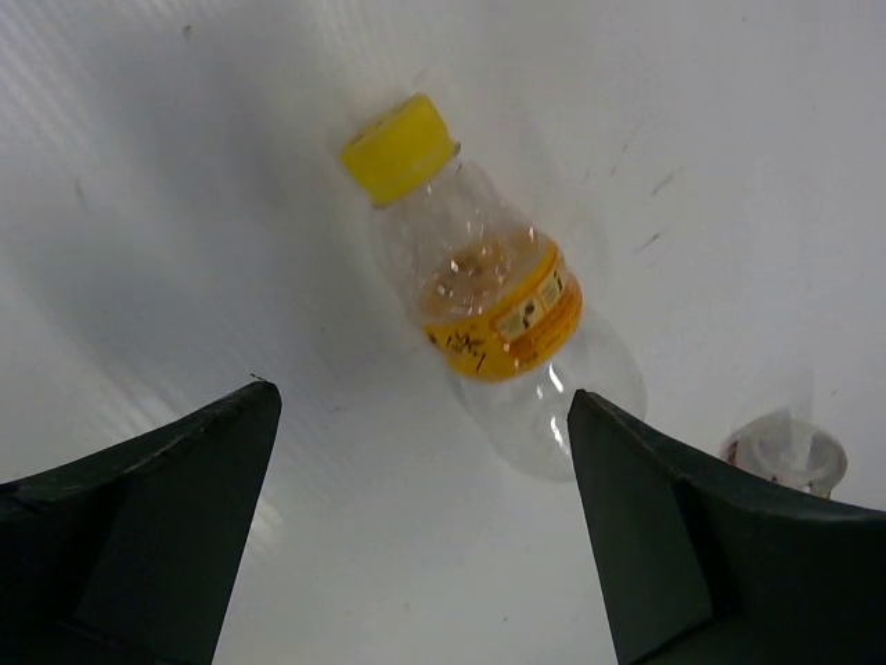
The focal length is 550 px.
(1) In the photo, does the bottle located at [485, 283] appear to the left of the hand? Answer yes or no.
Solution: no
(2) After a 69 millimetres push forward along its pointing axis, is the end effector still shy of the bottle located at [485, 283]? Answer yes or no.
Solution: no
